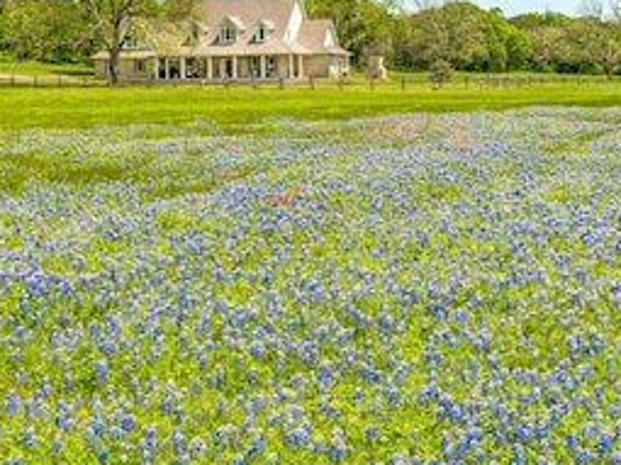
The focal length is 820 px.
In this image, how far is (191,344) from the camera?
7260 millimetres

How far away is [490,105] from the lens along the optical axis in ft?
148

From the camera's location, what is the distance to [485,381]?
262 inches

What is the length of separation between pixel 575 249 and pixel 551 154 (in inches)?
384

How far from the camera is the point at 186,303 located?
8221 mm

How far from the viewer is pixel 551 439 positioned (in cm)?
589

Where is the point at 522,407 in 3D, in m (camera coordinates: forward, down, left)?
(6.25, 1.27, -1.55)

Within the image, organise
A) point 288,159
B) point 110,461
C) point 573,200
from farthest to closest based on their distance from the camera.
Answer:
point 288,159
point 573,200
point 110,461

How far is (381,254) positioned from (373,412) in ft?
12.9

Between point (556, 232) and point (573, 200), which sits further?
point (573, 200)

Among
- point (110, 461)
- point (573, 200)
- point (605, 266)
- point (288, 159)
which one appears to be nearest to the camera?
point (110, 461)

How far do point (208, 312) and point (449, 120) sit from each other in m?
24.1

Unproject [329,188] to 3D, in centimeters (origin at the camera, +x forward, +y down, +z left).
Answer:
(1426, -77, -33)

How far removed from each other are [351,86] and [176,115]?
4330cm

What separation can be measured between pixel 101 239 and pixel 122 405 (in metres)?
4.71

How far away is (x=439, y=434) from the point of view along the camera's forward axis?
5.95 m

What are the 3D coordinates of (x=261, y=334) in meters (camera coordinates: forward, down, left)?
(7.40, 0.90, 0.44)

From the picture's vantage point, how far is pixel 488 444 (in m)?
5.78

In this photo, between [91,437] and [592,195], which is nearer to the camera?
[91,437]

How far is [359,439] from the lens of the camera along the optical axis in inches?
233

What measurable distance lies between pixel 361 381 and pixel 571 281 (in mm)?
3050

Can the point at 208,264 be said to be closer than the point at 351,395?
No

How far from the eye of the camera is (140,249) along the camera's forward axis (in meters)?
9.98
